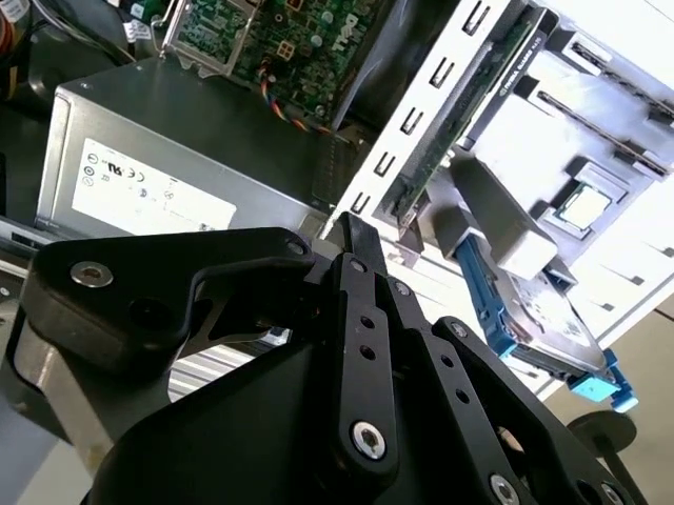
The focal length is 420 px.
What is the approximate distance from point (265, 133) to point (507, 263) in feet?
0.56

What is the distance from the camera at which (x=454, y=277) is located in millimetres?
428

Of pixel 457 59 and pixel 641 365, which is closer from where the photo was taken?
pixel 457 59

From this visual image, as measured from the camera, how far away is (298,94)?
32.0 centimetres

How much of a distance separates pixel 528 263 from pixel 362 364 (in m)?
0.20

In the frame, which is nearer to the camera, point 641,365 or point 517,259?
point 517,259

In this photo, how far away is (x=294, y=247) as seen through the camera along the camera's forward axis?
0.383ft

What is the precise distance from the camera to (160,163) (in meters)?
0.20

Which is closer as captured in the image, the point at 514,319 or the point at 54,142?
the point at 54,142

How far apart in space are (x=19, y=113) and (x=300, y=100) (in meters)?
0.23

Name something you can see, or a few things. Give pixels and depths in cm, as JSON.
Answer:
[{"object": "graphics card", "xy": [463, 116], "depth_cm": 27.4}, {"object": "hard drive", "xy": [549, 316], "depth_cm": 31.2}]

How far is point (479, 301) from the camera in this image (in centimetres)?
30.3

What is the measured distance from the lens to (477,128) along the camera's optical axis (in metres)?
0.27

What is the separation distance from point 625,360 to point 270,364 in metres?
1.98

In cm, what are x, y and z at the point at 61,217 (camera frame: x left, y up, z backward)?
(14.7, 1.8, -22.2)

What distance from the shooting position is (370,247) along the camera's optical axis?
14.2cm

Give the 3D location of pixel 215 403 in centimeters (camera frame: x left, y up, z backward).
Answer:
(1.9, -2.4, -6.4)

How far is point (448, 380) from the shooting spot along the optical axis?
0.09m
